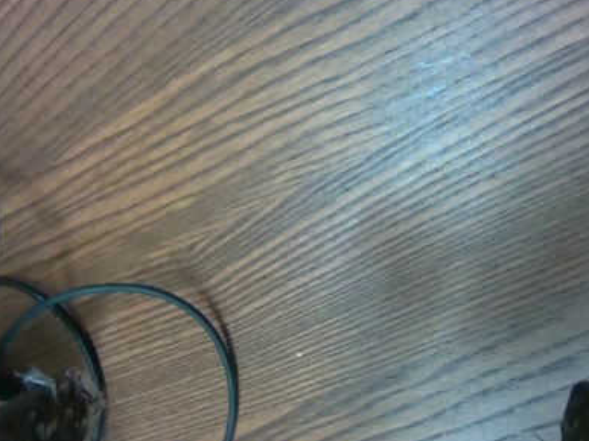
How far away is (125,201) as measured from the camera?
258 millimetres

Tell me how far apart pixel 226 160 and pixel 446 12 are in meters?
0.114

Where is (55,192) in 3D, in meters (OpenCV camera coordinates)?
(-0.128, -0.015, 0.275)

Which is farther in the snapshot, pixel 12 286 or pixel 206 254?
pixel 12 286

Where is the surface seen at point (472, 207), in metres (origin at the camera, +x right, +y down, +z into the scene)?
(0.071, -0.005, 0.193)

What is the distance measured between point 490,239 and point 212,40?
150 mm

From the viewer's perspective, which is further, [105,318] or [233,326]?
[105,318]

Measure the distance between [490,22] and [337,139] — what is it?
75 mm

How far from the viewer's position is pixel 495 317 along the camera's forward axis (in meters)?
0.194

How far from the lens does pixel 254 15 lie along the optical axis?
0.716ft

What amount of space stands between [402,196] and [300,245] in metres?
0.051

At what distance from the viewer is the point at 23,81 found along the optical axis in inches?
10.78

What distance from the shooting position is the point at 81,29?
0.836 ft

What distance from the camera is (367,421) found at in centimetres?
22.1

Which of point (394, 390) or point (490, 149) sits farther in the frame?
point (394, 390)

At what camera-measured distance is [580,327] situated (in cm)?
18.2

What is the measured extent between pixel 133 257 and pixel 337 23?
15.3cm

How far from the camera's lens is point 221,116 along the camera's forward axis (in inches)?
9.08

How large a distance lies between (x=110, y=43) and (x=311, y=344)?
17.5 centimetres

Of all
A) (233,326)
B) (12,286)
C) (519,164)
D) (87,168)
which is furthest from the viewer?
(12,286)

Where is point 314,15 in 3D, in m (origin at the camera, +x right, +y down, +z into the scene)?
(0.009, -0.086, 0.208)

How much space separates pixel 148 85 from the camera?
0.244 m

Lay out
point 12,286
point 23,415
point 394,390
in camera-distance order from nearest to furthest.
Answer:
point 23,415 < point 394,390 < point 12,286
